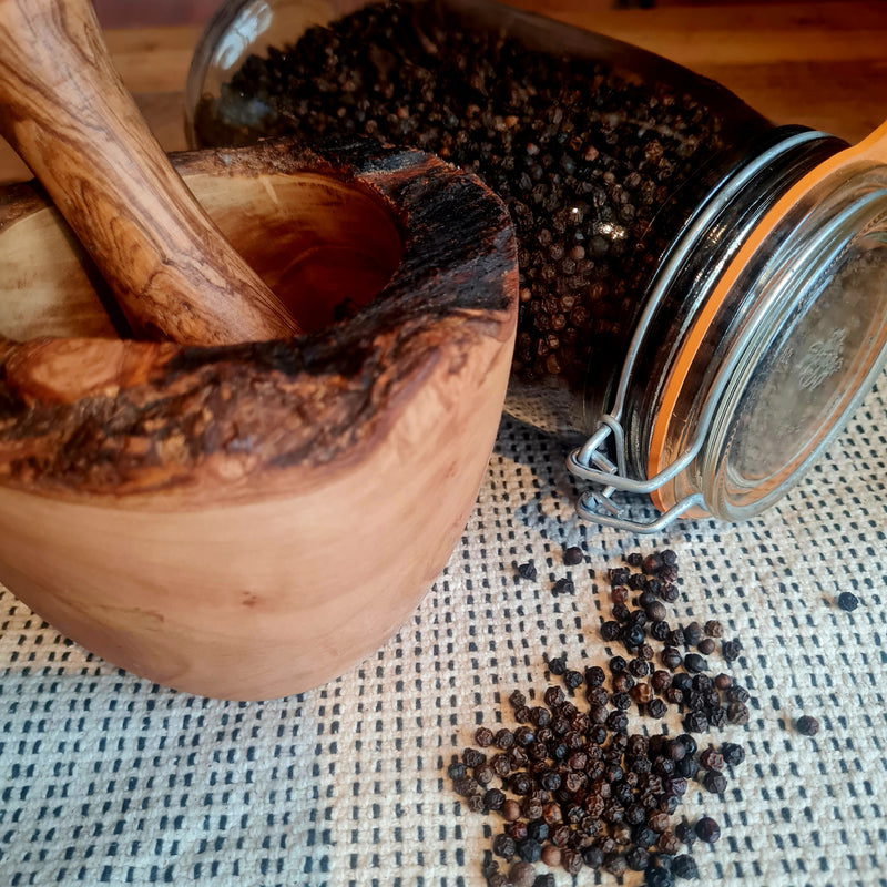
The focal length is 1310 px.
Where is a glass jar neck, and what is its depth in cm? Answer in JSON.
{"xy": [706, 269], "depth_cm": 31.9}
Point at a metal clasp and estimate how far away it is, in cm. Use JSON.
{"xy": [610, 420], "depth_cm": 32.6}
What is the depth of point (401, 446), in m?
0.246
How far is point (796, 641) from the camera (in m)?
0.337
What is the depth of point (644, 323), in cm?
32.2
